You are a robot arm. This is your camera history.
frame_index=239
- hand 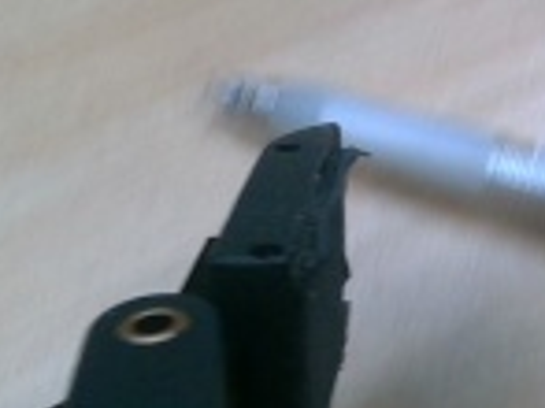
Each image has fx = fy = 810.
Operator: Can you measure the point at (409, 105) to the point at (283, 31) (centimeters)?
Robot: 3.2 cm
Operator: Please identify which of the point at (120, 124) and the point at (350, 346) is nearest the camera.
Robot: the point at (350, 346)
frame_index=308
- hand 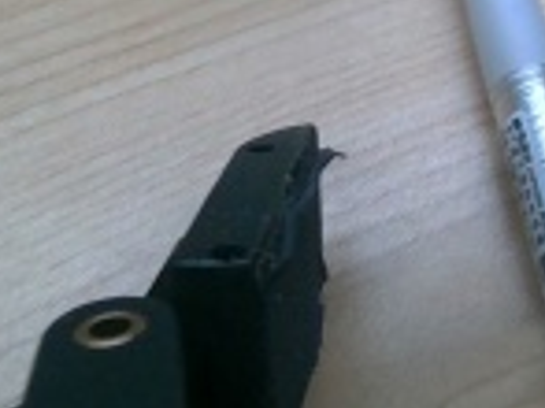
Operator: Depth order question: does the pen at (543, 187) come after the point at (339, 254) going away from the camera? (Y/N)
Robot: N
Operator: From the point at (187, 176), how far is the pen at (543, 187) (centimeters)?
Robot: 5.4 cm
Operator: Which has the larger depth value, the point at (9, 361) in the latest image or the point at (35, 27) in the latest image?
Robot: the point at (35, 27) in the latest image
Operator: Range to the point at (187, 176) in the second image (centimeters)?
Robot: 12.2 cm
